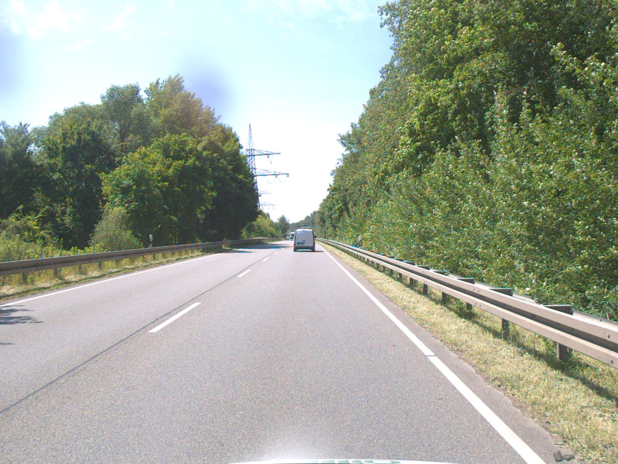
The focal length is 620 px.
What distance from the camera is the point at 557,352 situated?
6986 mm

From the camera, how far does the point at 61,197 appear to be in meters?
58.1

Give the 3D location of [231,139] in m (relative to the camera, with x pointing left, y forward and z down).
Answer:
(8.40, 67.32, -9.51)

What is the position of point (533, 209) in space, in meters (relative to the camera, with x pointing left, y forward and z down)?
(-4.13, 11.40, -0.40)

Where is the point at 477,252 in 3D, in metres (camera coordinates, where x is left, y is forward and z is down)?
(-4.27, 15.70, 0.49)

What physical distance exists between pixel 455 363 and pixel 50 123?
64431 mm

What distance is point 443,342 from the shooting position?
8.61 meters

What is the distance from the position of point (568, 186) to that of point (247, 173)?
65661mm

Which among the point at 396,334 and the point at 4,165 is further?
the point at 4,165

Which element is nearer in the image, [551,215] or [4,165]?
[551,215]

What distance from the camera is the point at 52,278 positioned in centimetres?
1851

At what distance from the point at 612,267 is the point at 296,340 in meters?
5.22

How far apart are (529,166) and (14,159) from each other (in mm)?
53292

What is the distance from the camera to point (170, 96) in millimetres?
65222

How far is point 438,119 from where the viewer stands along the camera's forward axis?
23234mm

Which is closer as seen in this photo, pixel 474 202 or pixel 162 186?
pixel 474 202

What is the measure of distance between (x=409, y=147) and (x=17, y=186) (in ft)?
146

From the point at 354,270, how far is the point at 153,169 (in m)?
24.6

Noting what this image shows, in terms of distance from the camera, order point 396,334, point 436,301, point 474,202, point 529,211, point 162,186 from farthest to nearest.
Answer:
point 162,186 → point 474,202 → point 436,301 → point 529,211 → point 396,334

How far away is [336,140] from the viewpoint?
73915 millimetres

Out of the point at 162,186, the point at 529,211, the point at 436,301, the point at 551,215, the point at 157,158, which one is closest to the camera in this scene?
the point at 551,215

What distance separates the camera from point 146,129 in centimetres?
6498

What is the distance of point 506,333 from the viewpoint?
8640mm
